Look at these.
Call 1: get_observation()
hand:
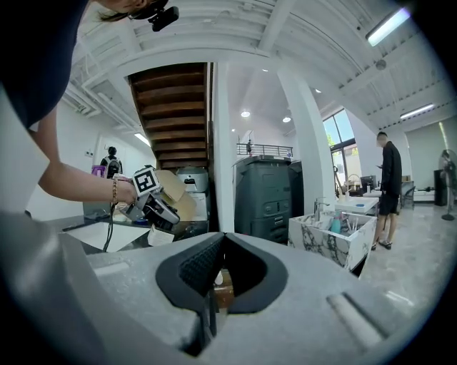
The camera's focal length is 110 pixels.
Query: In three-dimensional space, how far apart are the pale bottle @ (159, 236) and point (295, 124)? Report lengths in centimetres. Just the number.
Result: 144.9
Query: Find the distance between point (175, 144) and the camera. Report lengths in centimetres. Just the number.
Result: 209.6
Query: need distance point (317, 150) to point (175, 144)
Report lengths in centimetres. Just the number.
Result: 236.8
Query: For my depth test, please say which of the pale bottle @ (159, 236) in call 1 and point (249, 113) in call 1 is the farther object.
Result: point (249, 113) in call 1
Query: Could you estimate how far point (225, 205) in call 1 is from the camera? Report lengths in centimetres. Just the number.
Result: 84.8
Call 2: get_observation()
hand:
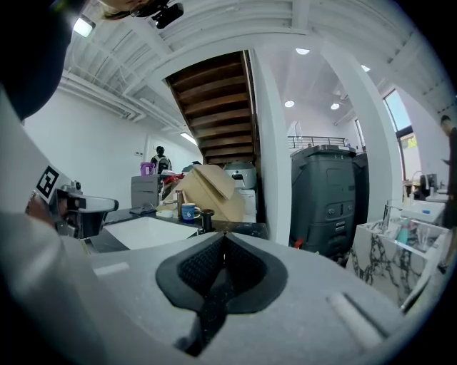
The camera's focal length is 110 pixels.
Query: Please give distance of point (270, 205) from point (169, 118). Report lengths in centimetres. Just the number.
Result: 270.0
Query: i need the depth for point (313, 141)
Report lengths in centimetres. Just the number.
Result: 477.1
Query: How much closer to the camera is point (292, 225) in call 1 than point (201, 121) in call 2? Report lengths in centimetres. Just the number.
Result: 121.1
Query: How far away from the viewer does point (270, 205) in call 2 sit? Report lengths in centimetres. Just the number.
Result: 102.2
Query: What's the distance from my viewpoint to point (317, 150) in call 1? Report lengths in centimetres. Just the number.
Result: 78.1
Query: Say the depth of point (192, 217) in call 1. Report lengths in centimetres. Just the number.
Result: 79.7
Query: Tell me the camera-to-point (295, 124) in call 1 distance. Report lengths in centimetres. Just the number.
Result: 100.9
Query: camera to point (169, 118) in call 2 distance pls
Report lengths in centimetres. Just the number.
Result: 213.8
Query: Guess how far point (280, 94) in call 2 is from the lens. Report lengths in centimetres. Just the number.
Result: 397.4
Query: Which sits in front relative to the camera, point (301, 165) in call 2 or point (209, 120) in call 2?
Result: point (301, 165) in call 2
